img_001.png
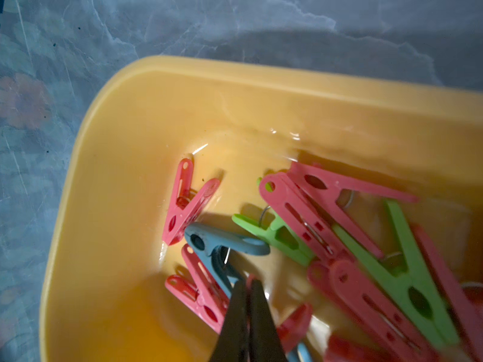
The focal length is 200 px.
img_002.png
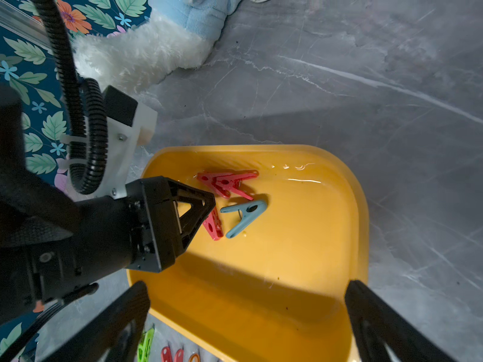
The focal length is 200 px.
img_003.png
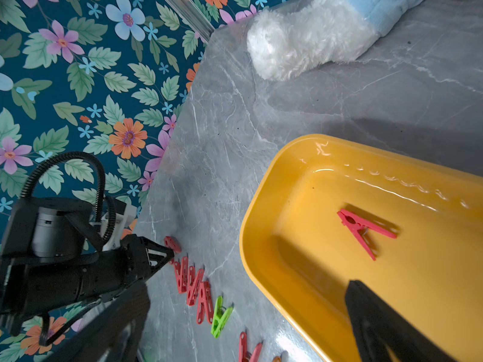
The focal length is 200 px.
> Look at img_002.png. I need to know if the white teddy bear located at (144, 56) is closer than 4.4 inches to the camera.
no
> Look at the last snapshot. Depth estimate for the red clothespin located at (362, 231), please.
about 8.7 inches
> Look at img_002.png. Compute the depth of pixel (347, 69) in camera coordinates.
about 8.2 inches
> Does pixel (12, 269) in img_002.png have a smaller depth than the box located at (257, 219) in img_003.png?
yes
